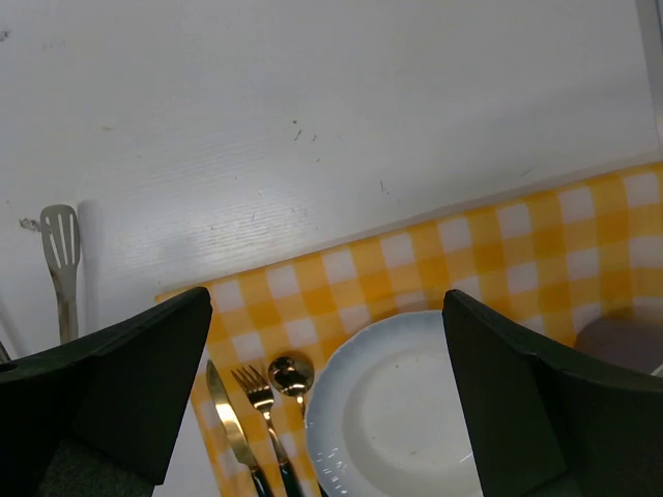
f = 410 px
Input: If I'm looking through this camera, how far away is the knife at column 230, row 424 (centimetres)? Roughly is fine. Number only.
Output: 38
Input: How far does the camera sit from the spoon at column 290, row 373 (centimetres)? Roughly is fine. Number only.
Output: 36
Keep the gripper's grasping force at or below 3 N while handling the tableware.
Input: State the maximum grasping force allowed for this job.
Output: The maximum grasping force allowed is 3 N.
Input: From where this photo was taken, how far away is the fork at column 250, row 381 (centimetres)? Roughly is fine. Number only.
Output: 37
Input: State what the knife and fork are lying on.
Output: A yellow-and-white checked cloth
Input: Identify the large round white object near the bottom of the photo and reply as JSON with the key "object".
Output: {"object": "plate"}
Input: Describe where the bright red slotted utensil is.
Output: The slotted utensil is grey rather than red, and it is on the left side of the white surface.
